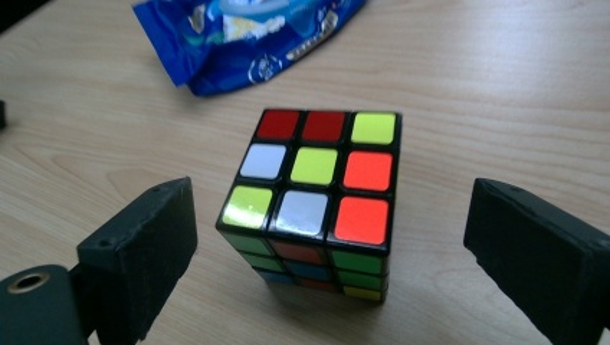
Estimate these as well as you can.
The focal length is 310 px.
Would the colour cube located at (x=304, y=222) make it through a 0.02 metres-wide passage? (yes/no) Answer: No
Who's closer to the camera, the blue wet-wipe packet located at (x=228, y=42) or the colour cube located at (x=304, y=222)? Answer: The colour cube
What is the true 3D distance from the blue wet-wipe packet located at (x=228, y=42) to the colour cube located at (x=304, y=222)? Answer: 18.0 centimetres
